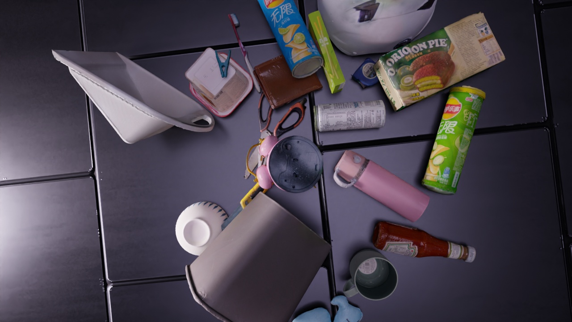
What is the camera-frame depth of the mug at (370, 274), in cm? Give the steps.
Edges: (345, 282), (397, 282)
Actual size parallel to the image plane ≈ 10.5 cm
Apparent size = 397 - 345 = 52 px
Focal length ≈ 410 px
Distance from the camera = focal length * actual size / apparent size = 410 * 10.5 / 52 = 82.8 cm
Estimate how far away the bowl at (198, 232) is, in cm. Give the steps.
Edges: (217, 204), (180, 245)
Actual size parallel to the image plane ≈ 11.8 cm
Apparent size = sqrt((217 - 180)^2 + (245 - 204)^2) = 55 px
Distance from the camera = focal length * actual size / apparent size = 410 * 11.8 / 55 = 88.0 cm
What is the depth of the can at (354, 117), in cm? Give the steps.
Edges: (314, 118), (385, 113)
Actual size parallel to the image plane ≈ 15.0 cm
Apparent size = sqrt((385 - 314)^2 + (118 - 113)^2) = 71 px
Distance from the camera = focal length * actual size / apparent size = 410 * 15.0 / 71 = 86.6 cm
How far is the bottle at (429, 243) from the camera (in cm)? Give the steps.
Edges: (372, 233), (475, 256)
Actual size parallel to the image plane ≈ 21.9 cm
Apparent size = sqrt((475 - 372)^2 + (256 - 233)^2) = 106 px
Distance from the camera = focal length * actual size / apparent size = 410 * 21.9 / 106 = 84.7 cm
